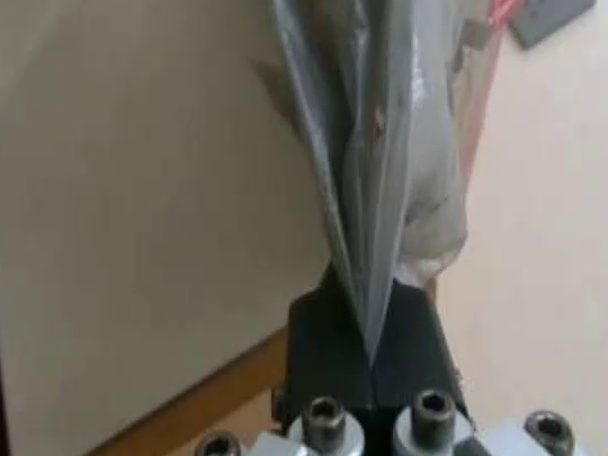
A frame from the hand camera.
Out of the point at (x=392, y=385) and the point at (x=41, y=60), closest to the camera is the point at (x=392, y=385).
Along the camera's viewing axis, the point at (x=119, y=343) is 20 centimeters out.
The estimated distance from the point at (x=244, y=208) to the point at (x=38, y=95) is 11 centimeters.
Comparing how far the point at (x=38, y=95) and the point at (x=244, y=208) are from the camera, the nearer is the point at (x=244, y=208).
